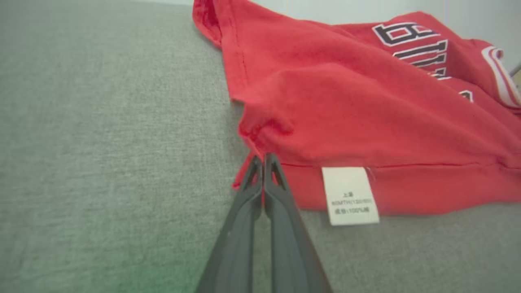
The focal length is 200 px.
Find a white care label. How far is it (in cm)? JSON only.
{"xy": [351, 204], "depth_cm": 10.6}
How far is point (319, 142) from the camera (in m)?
0.125
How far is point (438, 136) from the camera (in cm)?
14.4
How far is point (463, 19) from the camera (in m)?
0.581
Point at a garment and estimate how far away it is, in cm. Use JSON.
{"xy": [386, 97], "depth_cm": 14.0}
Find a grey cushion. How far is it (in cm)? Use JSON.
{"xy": [123, 151], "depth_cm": 10.4}
